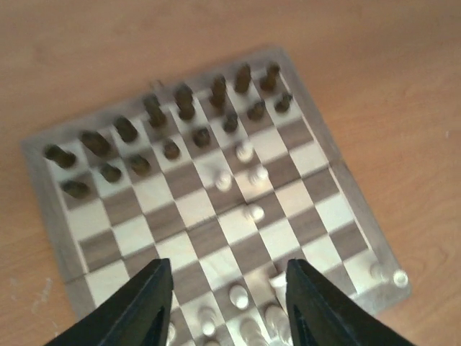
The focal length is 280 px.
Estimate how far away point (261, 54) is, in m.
0.306
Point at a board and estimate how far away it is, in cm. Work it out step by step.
Position in the image: (170, 213)
Endpoints: (60, 272), (349, 170)
Size in pixels = √((349 − 60)² + (272 − 170)²) = 306 px
Real size ≈ 28.6 cm
Distance = focal length × real size / size in pixels = 280 × 28.6 / 306 = 26.2 cm
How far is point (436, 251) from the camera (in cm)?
30.1
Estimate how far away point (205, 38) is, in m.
0.330
